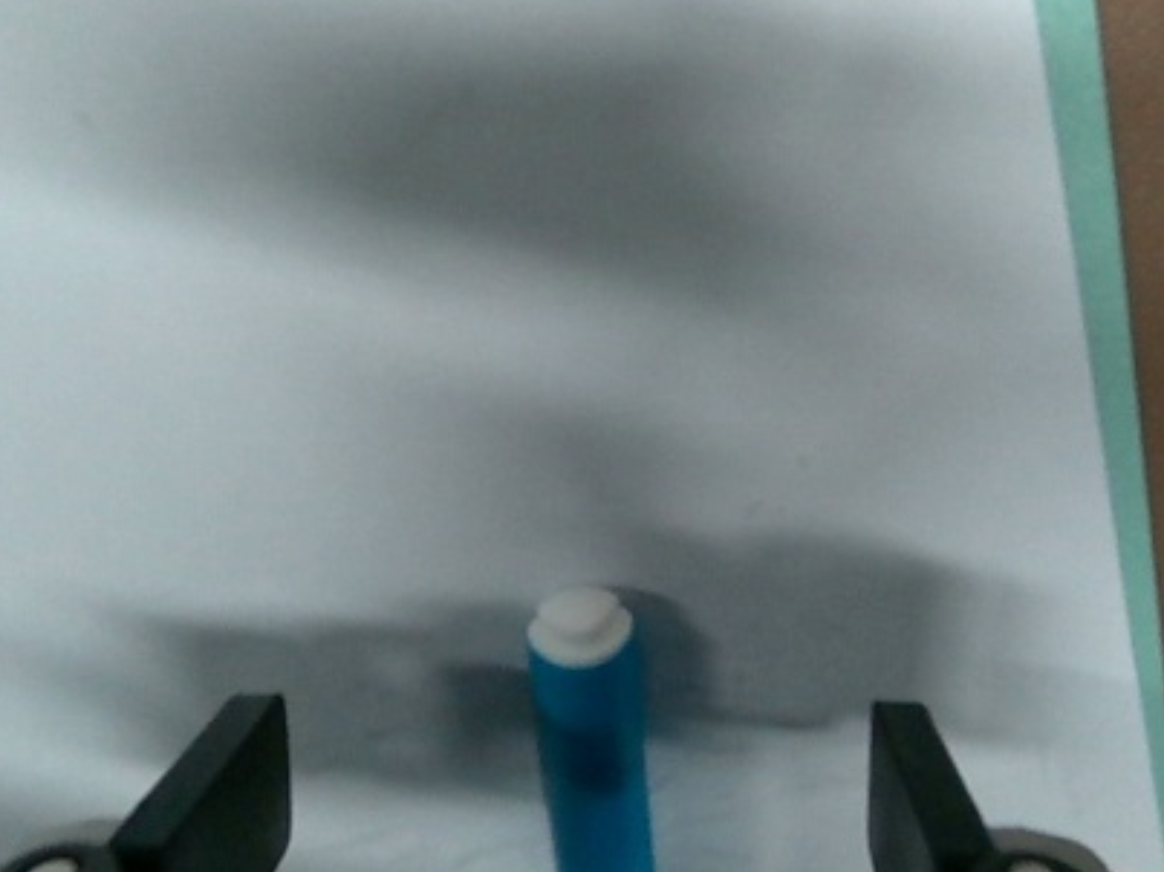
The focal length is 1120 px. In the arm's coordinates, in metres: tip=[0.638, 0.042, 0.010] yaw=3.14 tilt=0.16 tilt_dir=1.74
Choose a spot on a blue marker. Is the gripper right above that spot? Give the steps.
Blue marker: pixel (599, 821)
Going straight down, the gripper lands at: (589, 740)
Error right in the picture ≈ 0.001 m
Error up in the picture ≈ -0.015 m
Picture right, in the arm's axes = (cos(yaw), sin(yaw)) = (cos(3.14), sin(3.14)) = (-1.000, 0.002)
Picture up, in the arm's axes = (-sin(yaw), cos(yaw)) = (-0.002, -1.000)
Move = error right × picture right + error up × picture up = 0.001 × (-1.000, 0.002) + (-0.015) × (-0.002, -1.000) = (-0.001, 0.015) m
Target = tip + move = (0.638, 0.042) + (-0.001, 0.015) = (0.637, 0.057) m
Distance to move = √((-0.001)² + 0.015²) = 0.015 m
Lined up (within 0.02 m)? 0.015 < 0.02, so yes
